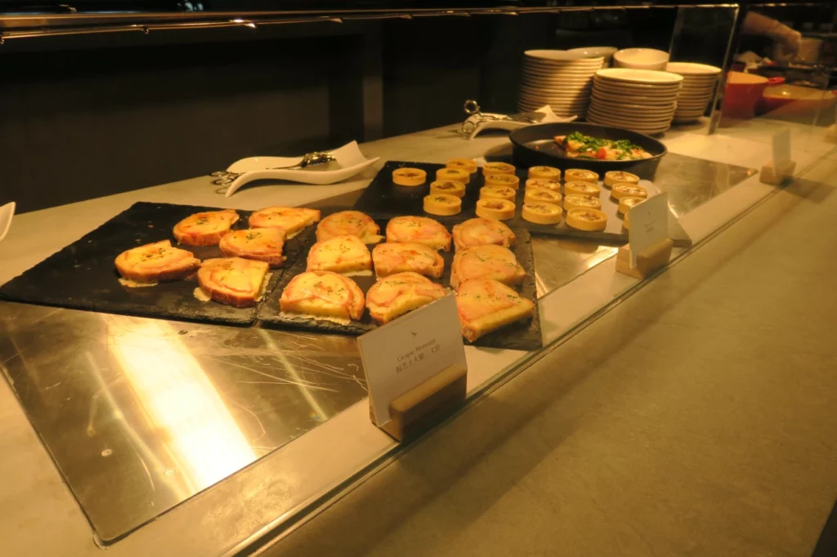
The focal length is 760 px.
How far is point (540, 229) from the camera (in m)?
1.167
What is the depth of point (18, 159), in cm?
117.3
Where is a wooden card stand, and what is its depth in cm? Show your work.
Position in the image: (425, 403)
Edge pixels: (384, 430), (467, 374)
Size in the image = sqrt((467 - 384)^2 + (430 - 374)^2) = 100 px
Actual size: about 9.7 cm
Depth = focal length * actual size / size in the image = 760 * 9.7 / 100 = 73.7 cm
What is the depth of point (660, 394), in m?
0.858
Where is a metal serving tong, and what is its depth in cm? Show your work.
Position in the image: (300, 166)
Edge pixels: (212, 180), (333, 155)
Size in the image = sqrt((333 - 212)^2 + (180 - 155)^2) = 124 px
Actual size: about 22.1 cm
Depth = focal length * actual size / size in the image = 760 * 22.1 / 124 = 135.5 cm
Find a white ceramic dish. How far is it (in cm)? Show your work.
Position in the image: (305, 176)
Edge pixels: (230, 171), (378, 158)
Size in the image = sqrt((378 - 230)^2 + (171 - 158)^2) = 149 px
Actual size: about 26.2 cm
Depth = focal length * actual size / size in the image = 760 * 26.2 / 149 = 133.6 cm
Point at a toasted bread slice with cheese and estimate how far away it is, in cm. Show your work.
Position in the image: (323, 297)
Edge pixels: (282, 291), (362, 301)
Size in the image = sqrt((362 - 282)^2 + (301 - 291)^2) = 81 px
Actual size: about 9.6 cm
Depth = focal length * actual size / size in the image = 760 * 9.6 / 81 = 90.1 cm
